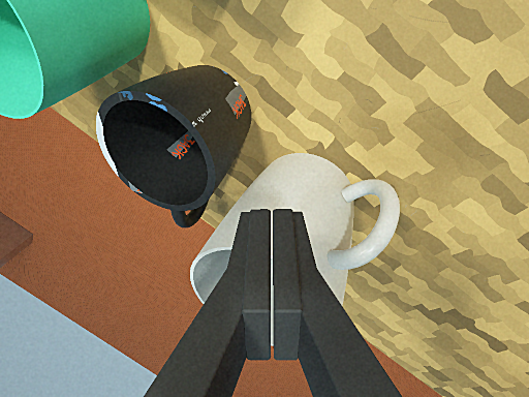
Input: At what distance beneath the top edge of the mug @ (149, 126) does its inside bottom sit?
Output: Roughly 3 in
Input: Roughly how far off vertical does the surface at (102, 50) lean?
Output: Roughly 4 degrees
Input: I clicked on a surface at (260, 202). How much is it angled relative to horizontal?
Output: Roughly 88 degrees
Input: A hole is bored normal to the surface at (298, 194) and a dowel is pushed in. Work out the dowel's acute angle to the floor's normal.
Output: Roughly 87 degrees
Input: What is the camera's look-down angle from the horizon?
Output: Roughly 47 degrees
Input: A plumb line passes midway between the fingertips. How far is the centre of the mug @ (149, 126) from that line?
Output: Roughly 4 in
